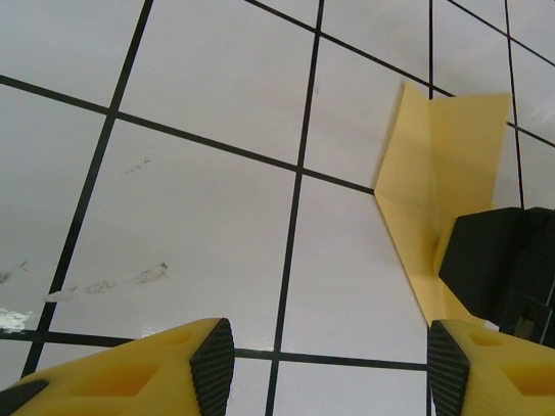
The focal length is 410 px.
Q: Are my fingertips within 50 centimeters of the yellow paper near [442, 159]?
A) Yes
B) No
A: A) Yes
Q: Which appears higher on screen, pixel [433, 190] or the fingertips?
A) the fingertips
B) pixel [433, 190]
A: B) pixel [433, 190]
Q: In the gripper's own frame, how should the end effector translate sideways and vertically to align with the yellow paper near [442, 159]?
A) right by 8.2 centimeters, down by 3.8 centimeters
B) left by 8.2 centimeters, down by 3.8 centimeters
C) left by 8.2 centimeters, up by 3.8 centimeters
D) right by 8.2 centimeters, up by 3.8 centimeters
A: A) right by 8.2 centimeters, down by 3.8 centimeters
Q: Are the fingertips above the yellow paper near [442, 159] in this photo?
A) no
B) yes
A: A) no
